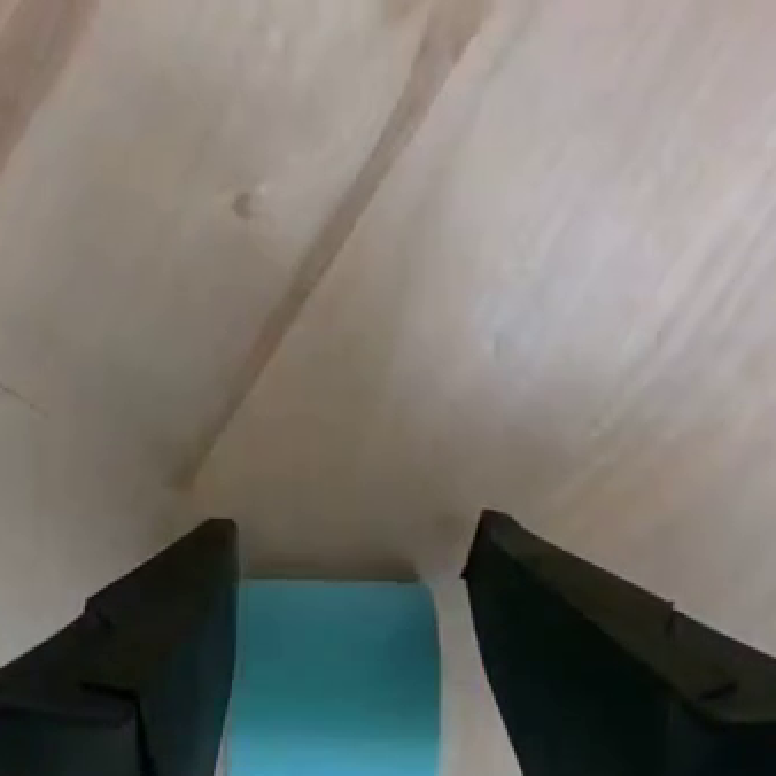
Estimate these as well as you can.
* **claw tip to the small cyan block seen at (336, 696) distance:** 23mm
